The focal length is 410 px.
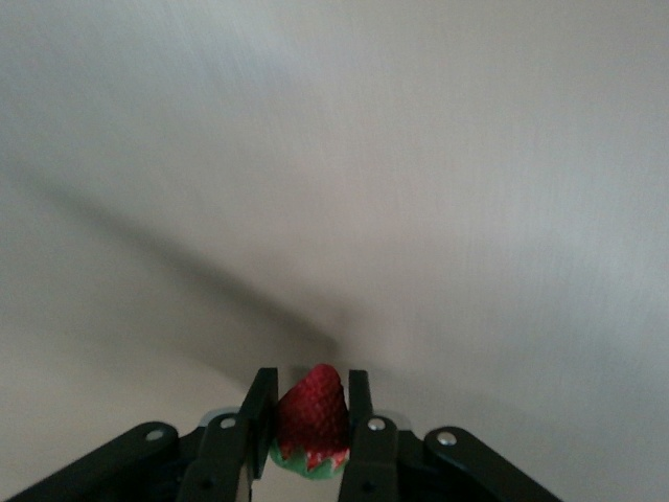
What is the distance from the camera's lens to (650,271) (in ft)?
0.497

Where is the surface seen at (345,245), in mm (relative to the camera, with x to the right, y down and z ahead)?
(3, -4, 155)

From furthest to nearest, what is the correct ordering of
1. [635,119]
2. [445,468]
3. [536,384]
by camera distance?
[536,384]
[635,119]
[445,468]

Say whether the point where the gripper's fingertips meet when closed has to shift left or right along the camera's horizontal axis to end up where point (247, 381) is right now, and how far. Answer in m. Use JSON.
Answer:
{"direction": "left", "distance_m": 0.028}

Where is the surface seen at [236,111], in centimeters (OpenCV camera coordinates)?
(-3.7, -5.2, 14.7)

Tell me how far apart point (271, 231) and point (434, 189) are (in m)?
0.063

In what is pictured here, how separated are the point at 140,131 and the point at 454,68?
11.6 centimetres

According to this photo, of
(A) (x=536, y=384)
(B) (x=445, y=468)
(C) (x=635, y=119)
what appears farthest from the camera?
(A) (x=536, y=384)

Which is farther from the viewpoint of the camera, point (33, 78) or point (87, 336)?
point (87, 336)

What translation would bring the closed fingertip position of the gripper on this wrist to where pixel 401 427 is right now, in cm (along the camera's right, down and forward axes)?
(3.7, 1.0, 0.6)

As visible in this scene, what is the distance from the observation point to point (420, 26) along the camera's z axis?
0.138 metres

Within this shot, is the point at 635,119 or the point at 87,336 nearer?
the point at 635,119

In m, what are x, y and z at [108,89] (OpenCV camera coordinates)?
(-0.084, -0.061, 0.147)

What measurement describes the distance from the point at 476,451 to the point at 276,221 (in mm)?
101

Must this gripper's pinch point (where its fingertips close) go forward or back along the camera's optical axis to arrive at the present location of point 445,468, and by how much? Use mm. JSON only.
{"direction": "back", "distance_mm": 62}

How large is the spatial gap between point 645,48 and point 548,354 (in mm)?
113

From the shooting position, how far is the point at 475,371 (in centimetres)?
16.4

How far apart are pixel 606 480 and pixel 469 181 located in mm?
142

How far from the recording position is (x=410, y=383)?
0.546 feet

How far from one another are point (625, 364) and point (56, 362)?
0.236 meters

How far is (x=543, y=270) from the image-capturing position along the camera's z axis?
0.503ft

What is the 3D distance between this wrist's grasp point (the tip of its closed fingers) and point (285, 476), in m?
0.040

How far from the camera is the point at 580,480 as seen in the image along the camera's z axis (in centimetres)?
17.2

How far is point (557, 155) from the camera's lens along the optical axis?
144mm

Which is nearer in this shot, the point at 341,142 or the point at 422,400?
the point at 341,142

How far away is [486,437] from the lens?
0.170 metres

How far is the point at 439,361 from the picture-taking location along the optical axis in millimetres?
164
